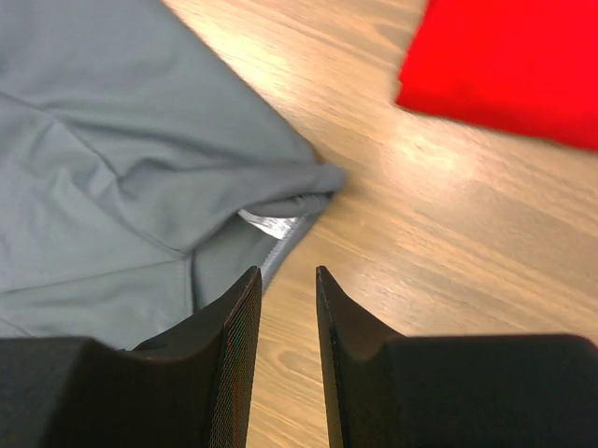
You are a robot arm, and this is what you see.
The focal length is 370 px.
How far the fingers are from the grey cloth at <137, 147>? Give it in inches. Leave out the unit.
5.9
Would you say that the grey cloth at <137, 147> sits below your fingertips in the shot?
no
